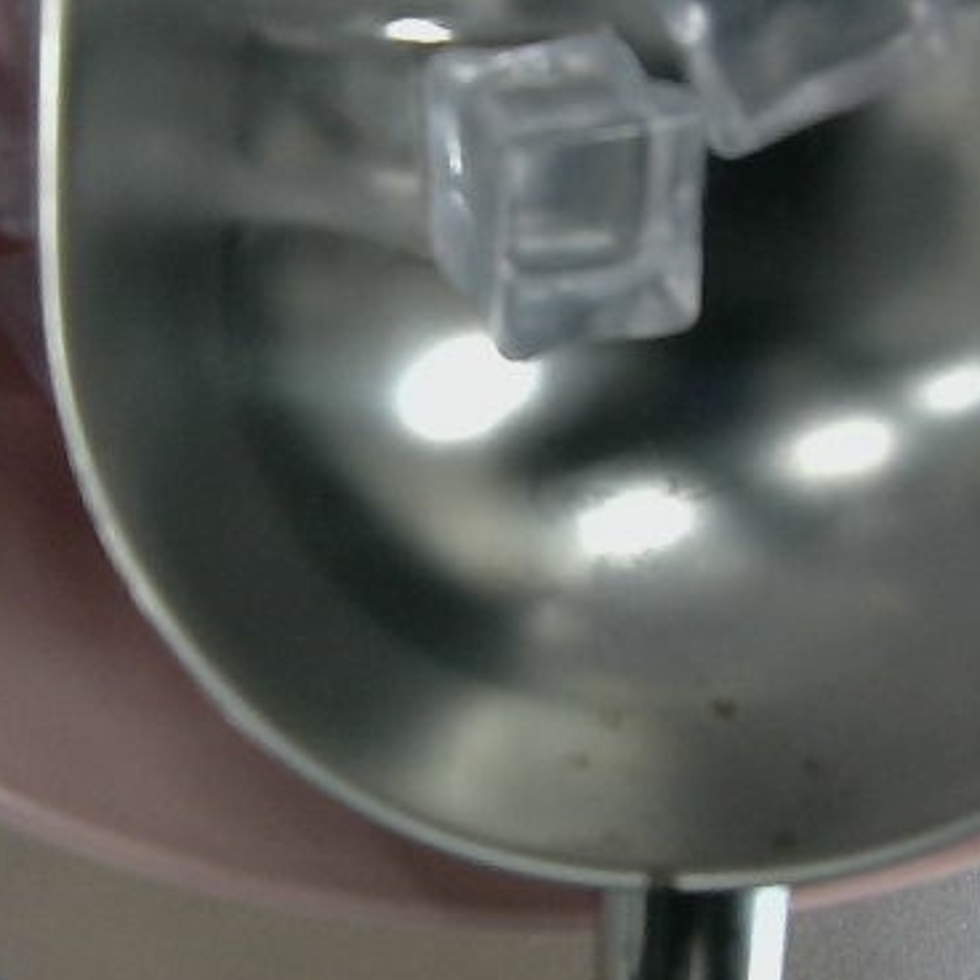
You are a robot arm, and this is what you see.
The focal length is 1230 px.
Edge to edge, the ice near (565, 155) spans 25 millimeters.
